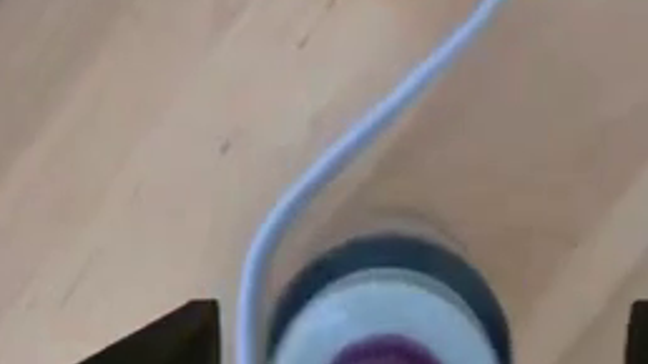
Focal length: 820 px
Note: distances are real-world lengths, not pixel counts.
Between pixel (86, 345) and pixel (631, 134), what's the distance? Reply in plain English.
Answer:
The real-world distance between pixel (86, 345) and pixel (631, 134) is approximately 5.3 in.
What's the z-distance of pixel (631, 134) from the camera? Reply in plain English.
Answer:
The camera is separated from pixel (631, 134) by 7.1 in.
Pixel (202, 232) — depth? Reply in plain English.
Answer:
Seen from the camera, pixel (202, 232) lies at a depth of 7.5 in.
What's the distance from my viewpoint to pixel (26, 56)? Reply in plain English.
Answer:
Pixel (26, 56) is at a depth of 7.6 in.
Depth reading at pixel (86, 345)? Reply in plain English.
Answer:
The camera depth at pixel (86, 345) is 7.5 in.
